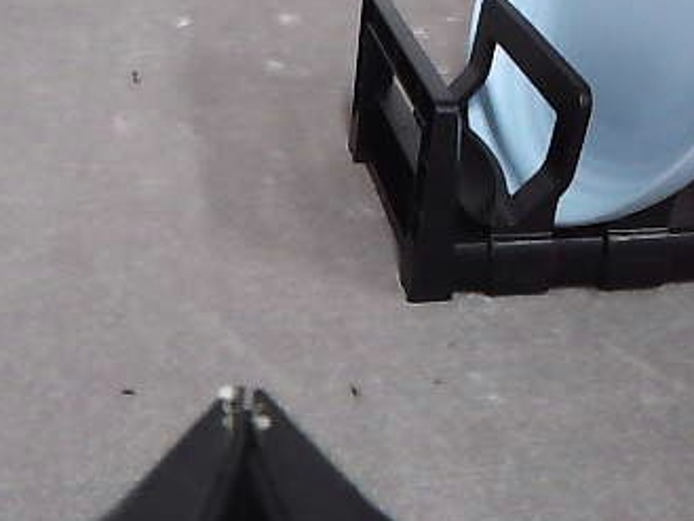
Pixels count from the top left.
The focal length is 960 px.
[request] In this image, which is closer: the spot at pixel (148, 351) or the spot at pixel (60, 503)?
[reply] spot at pixel (60, 503)
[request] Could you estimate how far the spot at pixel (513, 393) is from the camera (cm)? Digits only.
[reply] 31.2
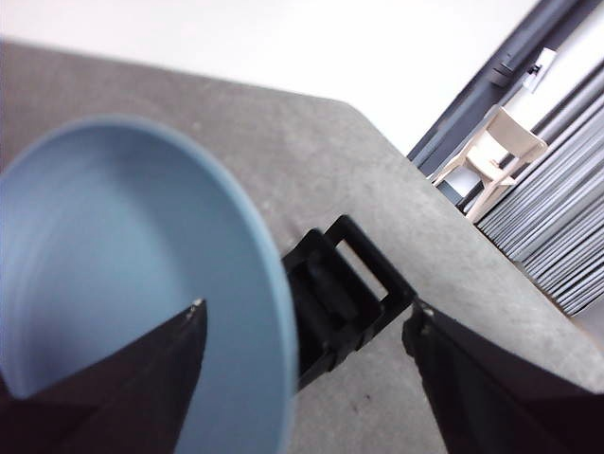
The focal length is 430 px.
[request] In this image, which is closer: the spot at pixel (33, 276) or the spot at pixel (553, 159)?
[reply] spot at pixel (33, 276)
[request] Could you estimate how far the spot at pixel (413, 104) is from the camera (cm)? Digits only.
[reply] 131.1
